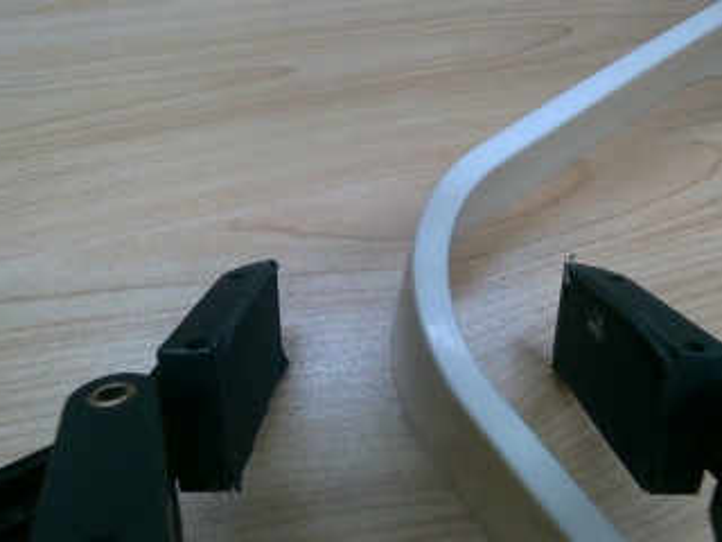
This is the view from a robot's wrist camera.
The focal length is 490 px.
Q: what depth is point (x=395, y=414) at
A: Around 10.1 centimeters
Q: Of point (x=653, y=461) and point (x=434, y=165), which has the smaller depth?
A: Point (x=653, y=461)
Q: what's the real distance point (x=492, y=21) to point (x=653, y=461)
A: Around 15.5 centimeters
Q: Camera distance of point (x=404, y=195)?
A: Around 13.1 centimeters
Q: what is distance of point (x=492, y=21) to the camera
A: Around 17.1 centimeters
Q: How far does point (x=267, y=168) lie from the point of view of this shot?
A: Around 13.5 centimeters
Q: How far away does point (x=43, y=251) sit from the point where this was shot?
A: Around 12.0 centimeters
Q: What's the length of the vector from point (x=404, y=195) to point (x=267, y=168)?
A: Around 3.9 centimeters
